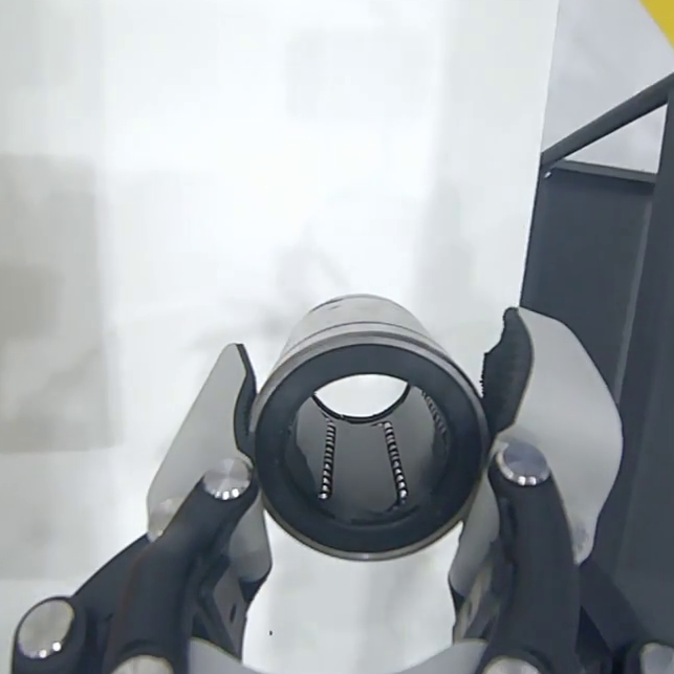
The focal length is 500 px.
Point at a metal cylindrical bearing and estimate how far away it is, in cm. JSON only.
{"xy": [363, 468], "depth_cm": 12.9}
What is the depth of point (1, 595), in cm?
28.2
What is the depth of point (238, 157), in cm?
25.0
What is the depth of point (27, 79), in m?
0.238
